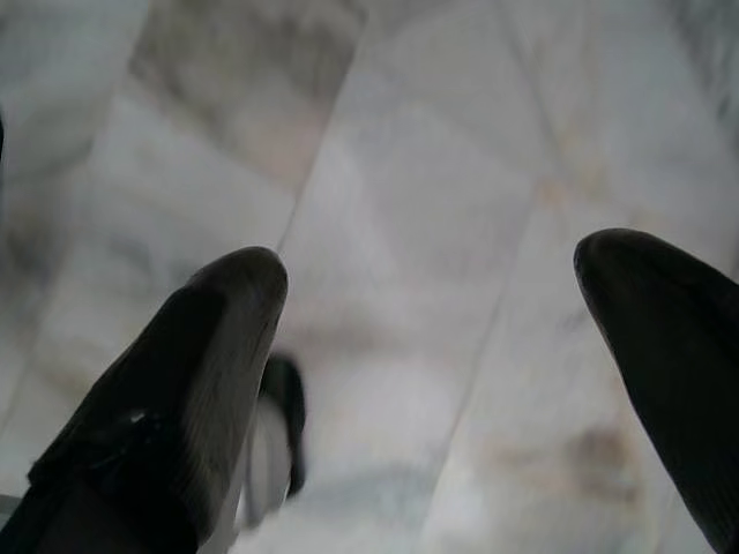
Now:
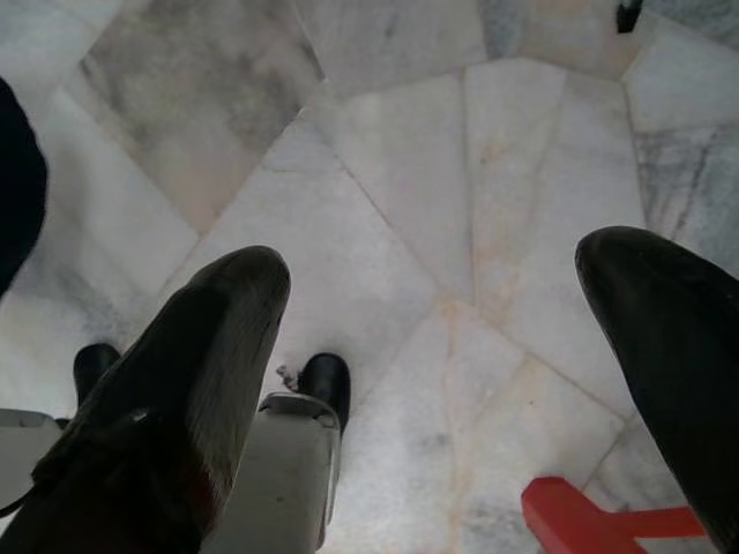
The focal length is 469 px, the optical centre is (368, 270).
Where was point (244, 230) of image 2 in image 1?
[337, 177]
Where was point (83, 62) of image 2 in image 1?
[133, 65]
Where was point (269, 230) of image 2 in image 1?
[361, 171]
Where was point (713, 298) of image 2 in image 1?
on the gripper
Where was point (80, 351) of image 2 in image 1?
hidden
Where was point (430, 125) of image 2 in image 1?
[479, 33]
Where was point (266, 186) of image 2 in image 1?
[345, 131]
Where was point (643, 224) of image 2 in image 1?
[698, 69]
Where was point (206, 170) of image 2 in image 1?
[283, 132]
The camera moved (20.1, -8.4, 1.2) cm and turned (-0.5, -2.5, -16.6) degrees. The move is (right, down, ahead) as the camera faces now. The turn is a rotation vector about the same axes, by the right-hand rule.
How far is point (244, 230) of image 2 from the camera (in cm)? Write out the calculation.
Same point in image 1: (337, 177)
Lens distortion: small
With the camera's turn undone = (337, 177) rotated by (0.5, 2.5, 16.6) degrees = (386, 171)
Parallax in x = 386 - 244 = 142 px
Pixels from centre = 386 - 368 = 18 px
Depth = (focal length * move right - pixels from centre * move ahead) / parallax = (469 * 20.1 - 18 * 1.2) / 142 = (9426.9 - 21.6) / 142 = 9405.3 / 142 = 66.2 cm
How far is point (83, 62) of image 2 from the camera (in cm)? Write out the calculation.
Same point in image 1: (133, 65)
Lens distortion: small
With the camera's turn undone = (133, 65) rotated by (0.5, 2.5, 16.6) degrees = (224, 9)
Parallax in x = 224 - 83 = 141 px
Pixels from centre = 224 - 368 = -144 px
Depth = (focal length * move right - pixels from centre * move ahead) / parallax = (469 * 20.1 - (-144) * 1.2) / 141 = (9426.9 - (-172.8)) / 141 = 9599.7 / 141 = 68.1 cm
